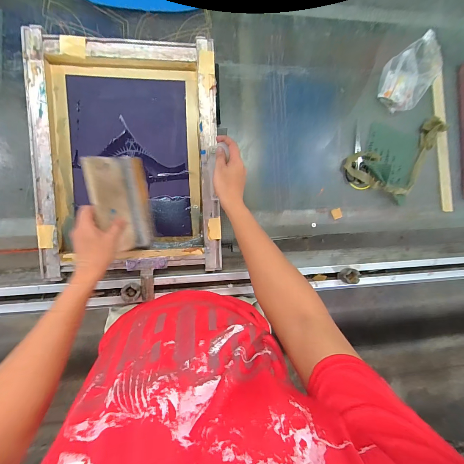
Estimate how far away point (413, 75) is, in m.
0.58
